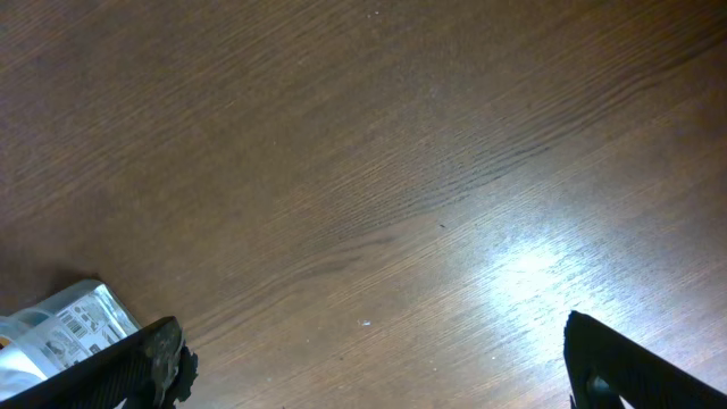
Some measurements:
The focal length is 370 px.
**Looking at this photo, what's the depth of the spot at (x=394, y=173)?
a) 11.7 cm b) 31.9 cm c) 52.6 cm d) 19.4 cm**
b

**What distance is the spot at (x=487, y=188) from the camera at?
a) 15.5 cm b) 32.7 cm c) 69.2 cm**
b

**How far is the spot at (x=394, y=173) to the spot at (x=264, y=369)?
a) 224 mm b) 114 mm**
a

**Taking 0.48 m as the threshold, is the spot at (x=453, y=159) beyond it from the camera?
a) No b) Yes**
a

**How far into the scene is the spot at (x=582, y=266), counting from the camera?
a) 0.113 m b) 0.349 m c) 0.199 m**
b

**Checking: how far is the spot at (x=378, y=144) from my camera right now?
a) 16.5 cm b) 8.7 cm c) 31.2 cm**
c

